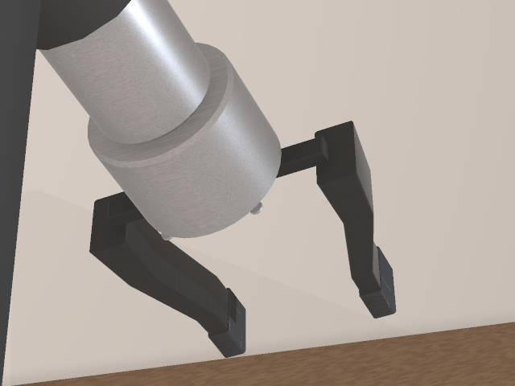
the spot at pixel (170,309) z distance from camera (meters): 4.2
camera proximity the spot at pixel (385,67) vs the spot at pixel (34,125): spot at pixel (34,125)
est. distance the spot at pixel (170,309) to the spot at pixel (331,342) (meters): 0.6
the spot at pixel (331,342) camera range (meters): 4.5
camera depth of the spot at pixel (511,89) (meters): 4.8
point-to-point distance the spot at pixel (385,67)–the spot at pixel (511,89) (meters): 0.5
